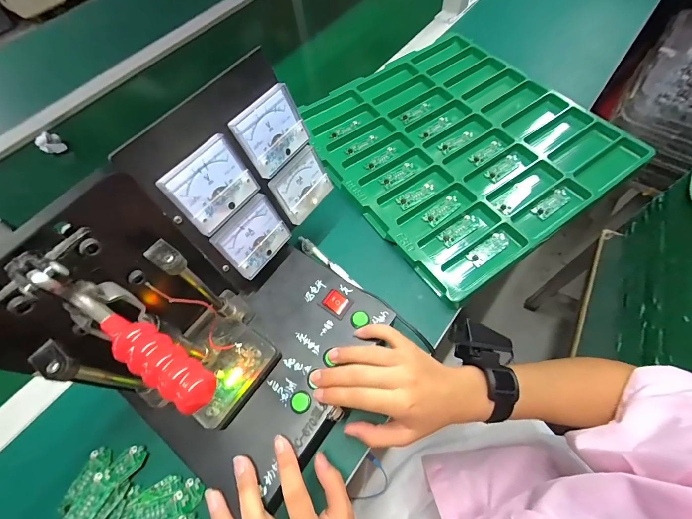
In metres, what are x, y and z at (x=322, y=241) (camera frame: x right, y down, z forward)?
(-0.031, -0.024, 0.437)

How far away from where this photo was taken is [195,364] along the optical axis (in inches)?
5.97

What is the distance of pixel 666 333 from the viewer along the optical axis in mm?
507

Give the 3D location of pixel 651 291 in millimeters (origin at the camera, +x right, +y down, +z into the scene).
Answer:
(535, 57, 574)

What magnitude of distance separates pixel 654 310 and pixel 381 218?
505mm

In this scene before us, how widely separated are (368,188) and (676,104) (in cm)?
71.4

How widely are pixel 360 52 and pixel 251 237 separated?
0.921 meters

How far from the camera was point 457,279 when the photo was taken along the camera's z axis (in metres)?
0.384

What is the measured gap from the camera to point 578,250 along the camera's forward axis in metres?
1.095

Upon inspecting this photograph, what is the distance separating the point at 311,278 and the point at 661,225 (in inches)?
27.20

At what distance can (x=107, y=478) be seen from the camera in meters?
0.312

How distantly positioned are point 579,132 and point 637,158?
86 mm

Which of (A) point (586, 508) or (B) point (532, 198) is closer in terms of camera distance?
(A) point (586, 508)

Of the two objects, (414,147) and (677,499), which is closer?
(677,499)

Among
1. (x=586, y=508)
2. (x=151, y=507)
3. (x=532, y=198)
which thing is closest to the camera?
(x=586, y=508)

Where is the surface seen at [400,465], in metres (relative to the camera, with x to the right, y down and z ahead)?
(0.075, 0.285, 0.454)

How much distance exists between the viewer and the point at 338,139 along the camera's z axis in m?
0.512

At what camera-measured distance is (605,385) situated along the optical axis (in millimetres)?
329

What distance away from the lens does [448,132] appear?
0.513 metres

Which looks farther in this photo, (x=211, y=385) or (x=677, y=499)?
(x=677, y=499)

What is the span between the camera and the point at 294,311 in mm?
336

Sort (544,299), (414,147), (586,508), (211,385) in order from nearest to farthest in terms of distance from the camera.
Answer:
(211,385) → (586,508) → (414,147) → (544,299)

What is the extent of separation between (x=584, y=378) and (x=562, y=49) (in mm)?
813
